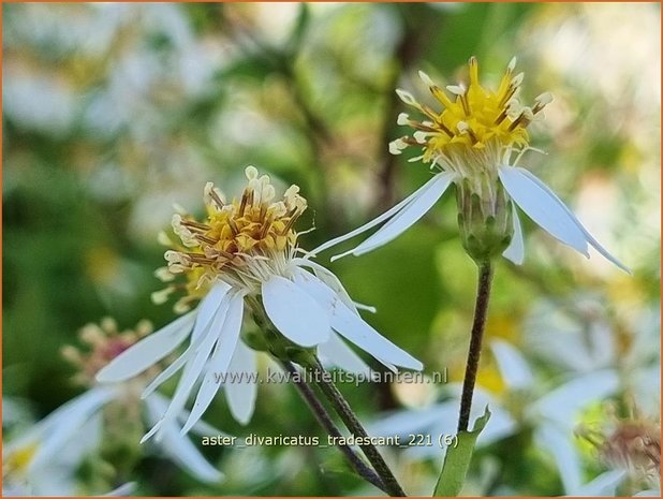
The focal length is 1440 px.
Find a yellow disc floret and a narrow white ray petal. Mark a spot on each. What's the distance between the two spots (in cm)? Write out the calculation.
Yellow disc floret: at (469, 117), depth ≈ 8.8 cm
Narrow white ray petal: at (192, 371), depth ≈ 8.1 cm
Offset in the image plane ≈ 2.2 cm
Depth offset = 8.8 − 8.1 = 0.7 cm
Straight-line distance = √(offset in the image plane² + depth offset²) = √(2.2² + 0.7²) = 2.3 cm
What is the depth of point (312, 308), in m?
0.079
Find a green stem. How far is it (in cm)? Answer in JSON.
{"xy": [475, 345], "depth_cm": 8.1}
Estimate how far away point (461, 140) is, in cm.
8.5
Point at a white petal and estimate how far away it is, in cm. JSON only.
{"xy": [218, 360], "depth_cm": 8.2}
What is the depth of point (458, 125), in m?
0.086
